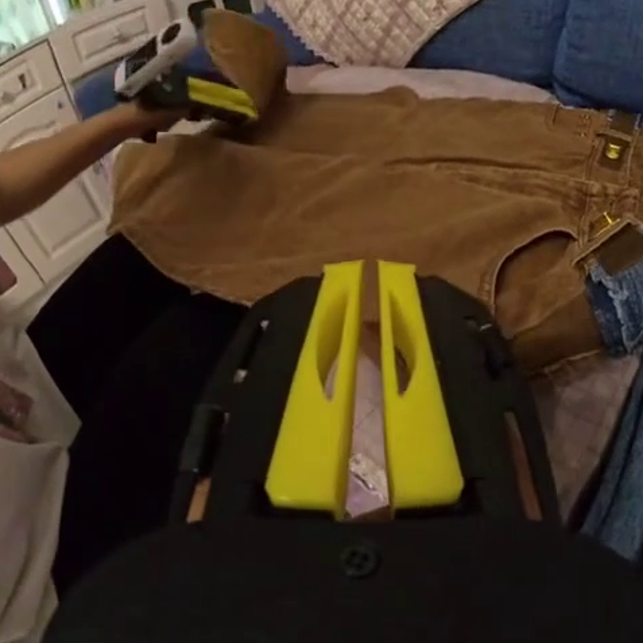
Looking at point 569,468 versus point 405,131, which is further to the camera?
point 405,131

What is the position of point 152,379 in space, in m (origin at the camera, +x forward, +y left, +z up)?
(0.607, 0.281, -0.099)

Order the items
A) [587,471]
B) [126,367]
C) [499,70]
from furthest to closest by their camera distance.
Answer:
[499,70]
[126,367]
[587,471]

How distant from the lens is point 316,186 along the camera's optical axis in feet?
2.637

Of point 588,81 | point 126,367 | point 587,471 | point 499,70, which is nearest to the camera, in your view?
point 587,471

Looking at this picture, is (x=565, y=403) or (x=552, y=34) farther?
(x=552, y=34)

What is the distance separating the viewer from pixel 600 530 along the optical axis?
0.276m

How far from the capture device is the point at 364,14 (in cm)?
126.7

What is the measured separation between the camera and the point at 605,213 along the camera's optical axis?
20.95 inches

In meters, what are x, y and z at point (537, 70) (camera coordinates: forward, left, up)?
(0.951, -0.708, 0.842)

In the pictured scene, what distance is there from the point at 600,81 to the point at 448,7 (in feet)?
2.013

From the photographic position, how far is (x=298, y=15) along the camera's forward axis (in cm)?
157.0

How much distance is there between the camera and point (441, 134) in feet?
2.804

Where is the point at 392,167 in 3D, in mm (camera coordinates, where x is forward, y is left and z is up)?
(773, -151, 336)

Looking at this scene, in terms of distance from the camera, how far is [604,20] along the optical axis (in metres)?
0.639

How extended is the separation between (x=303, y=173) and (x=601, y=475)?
0.806 meters

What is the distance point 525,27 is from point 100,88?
7.006 feet

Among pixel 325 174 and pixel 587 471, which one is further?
pixel 325 174

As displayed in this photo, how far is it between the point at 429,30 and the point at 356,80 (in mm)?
360

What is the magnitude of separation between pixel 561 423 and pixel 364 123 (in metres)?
0.924

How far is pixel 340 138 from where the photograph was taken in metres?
0.935

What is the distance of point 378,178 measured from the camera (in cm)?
75.4

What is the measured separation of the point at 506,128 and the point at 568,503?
87.0cm
